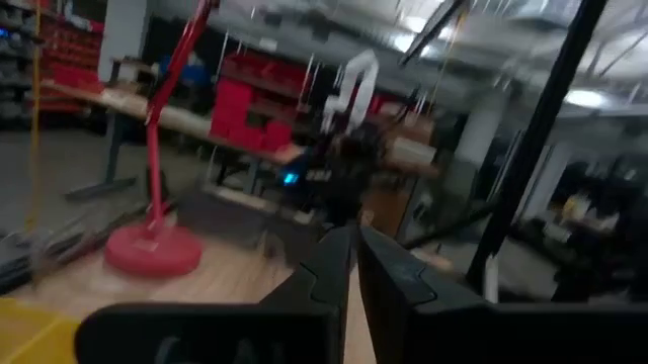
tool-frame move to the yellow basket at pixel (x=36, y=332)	Left by 11.0 inches, then down by 6.9 inches, then forward by 5.5 inches.
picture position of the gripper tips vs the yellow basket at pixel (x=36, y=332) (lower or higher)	Higher.
